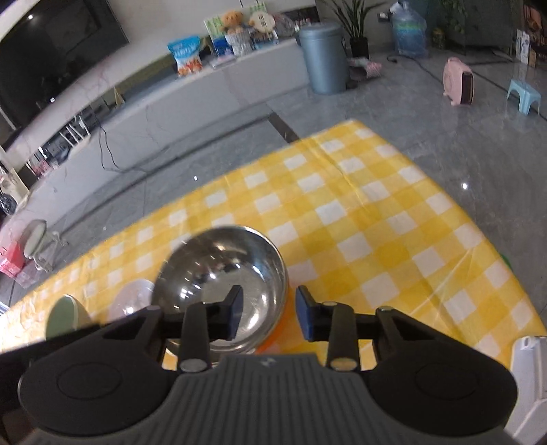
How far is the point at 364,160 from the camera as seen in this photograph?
33.7 centimetres

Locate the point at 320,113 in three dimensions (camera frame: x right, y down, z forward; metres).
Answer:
(0.263, -0.583, 1.175)

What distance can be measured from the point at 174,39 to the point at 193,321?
1692 millimetres

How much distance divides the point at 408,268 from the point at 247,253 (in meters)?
0.16

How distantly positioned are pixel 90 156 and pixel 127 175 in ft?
0.94

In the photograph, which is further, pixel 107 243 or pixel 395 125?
pixel 395 125

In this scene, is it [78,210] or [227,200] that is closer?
[227,200]

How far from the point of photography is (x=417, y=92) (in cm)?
111.3

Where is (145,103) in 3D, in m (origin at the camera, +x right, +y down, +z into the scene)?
(-0.709, -0.730, 1.231)

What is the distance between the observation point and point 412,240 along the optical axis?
250 millimetres

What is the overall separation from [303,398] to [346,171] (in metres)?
0.33

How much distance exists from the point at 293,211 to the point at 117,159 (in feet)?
4.83

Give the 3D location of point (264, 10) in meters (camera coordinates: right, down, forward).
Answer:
(-0.025, -1.355, 1.151)

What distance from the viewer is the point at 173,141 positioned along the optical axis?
141.9cm

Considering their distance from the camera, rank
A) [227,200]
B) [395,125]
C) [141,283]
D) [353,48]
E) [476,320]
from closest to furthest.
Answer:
[476,320], [141,283], [227,200], [395,125], [353,48]

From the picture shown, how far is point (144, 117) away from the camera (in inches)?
49.01

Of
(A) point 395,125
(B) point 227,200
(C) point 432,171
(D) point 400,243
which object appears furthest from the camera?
(A) point 395,125

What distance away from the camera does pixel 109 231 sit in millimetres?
1119

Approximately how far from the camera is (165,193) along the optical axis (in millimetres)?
1139

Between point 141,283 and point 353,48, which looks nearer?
point 141,283

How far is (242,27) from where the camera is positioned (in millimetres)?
1156

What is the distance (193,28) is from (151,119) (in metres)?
0.63

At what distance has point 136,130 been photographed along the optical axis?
1.28 m
